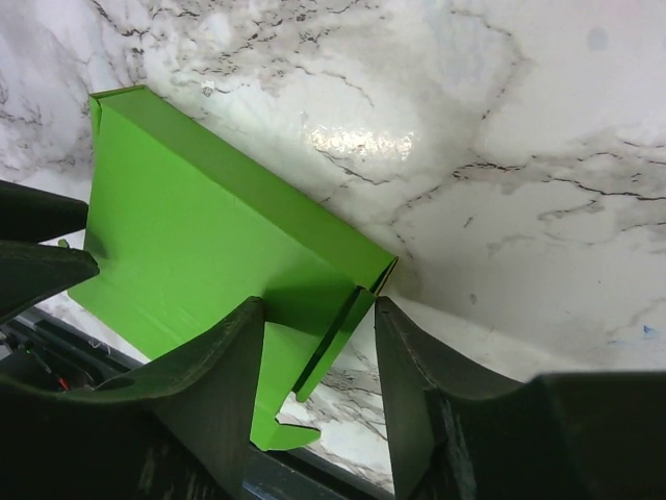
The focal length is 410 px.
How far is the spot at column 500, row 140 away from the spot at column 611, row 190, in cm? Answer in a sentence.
The Euclidean distance from the spot at column 500, row 140 to the spot at column 611, row 190 measures 3.1 cm.

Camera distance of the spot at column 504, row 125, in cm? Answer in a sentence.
The spot at column 504, row 125 has a depth from the camera of 11.0 cm.

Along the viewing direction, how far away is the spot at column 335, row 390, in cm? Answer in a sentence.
The spot at column 335, row 390 has a depth from the camera of 21.0 cm.

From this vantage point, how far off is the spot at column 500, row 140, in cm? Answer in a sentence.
Seen from the camera, the spot at column 500, row 140 lies at a depth of 11.2 cm.

